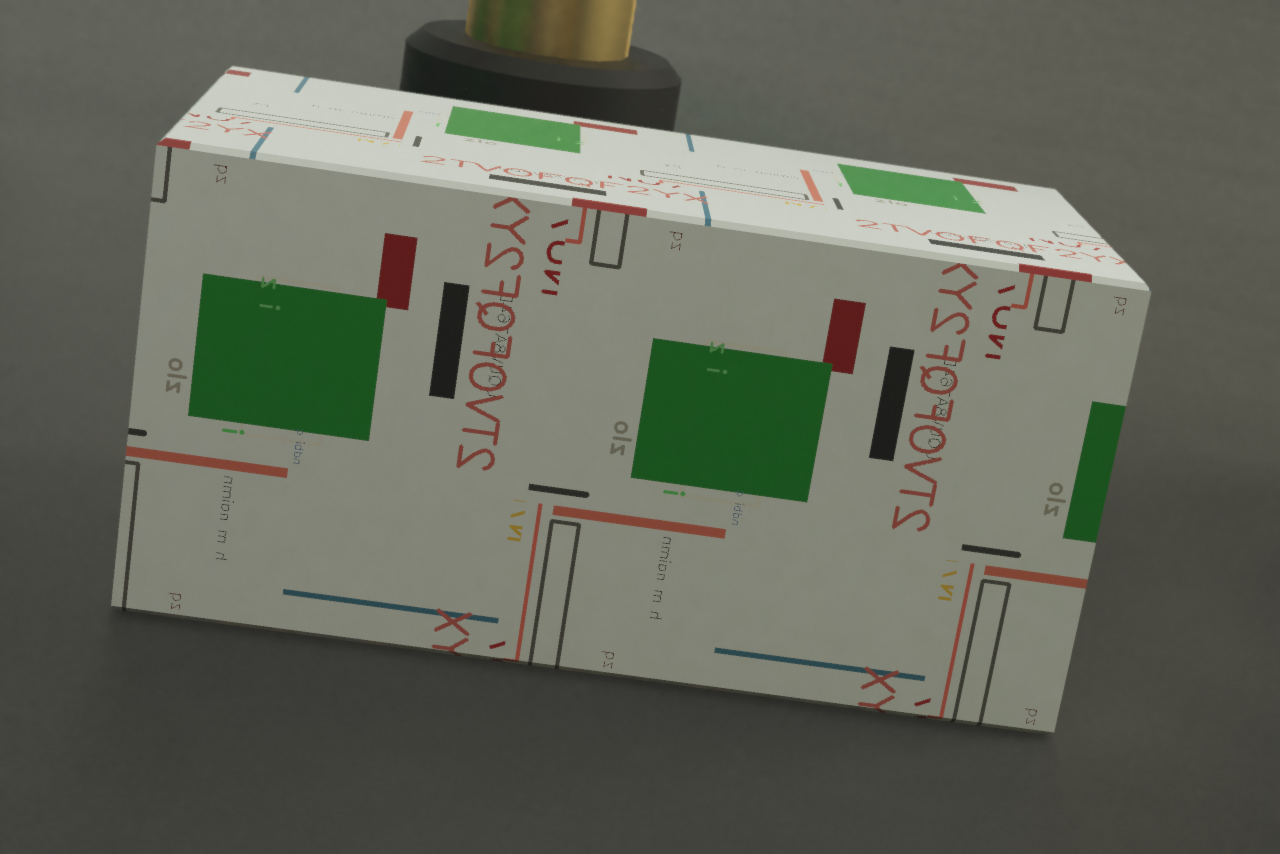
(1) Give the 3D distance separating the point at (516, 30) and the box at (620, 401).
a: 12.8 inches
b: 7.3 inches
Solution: a
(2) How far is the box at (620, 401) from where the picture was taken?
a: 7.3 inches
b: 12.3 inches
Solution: b
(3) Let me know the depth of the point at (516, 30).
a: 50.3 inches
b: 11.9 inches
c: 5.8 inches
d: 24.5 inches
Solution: d
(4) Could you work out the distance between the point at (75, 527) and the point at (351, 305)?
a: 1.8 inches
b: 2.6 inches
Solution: b
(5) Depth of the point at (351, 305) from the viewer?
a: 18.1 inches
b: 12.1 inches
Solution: b
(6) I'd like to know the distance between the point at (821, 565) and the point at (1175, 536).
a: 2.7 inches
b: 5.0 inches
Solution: b
